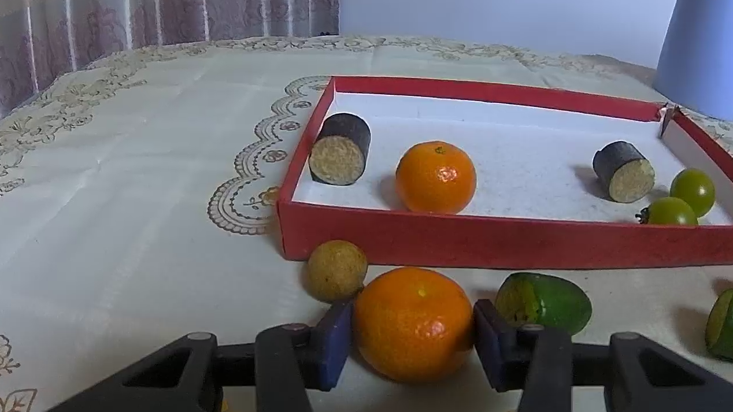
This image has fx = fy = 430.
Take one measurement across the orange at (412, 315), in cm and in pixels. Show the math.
Actual size ≈ 4.0 cm
Edges: (409, 383), (415, 267)
Size in the image = √((415 - 409)² + (383 - 267)²) = 116 px
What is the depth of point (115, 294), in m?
0.17
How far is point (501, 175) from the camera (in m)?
0.28
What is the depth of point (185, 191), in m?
0.24
